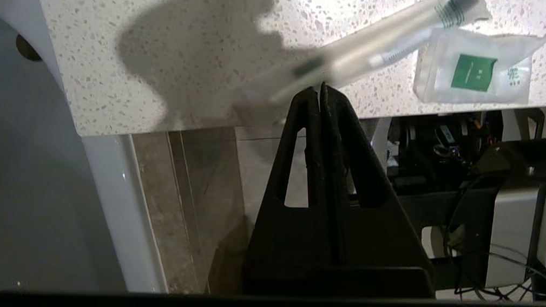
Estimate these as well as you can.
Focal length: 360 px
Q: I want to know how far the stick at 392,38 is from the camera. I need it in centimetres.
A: Approximately 28 cm.
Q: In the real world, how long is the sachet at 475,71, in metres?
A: Approximately 0.09 m.
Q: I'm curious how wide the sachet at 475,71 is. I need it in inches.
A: Approximately 2 in.
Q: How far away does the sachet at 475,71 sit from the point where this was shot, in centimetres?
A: Approximately 27 cm.
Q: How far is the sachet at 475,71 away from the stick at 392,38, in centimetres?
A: Approximately 7 cm.
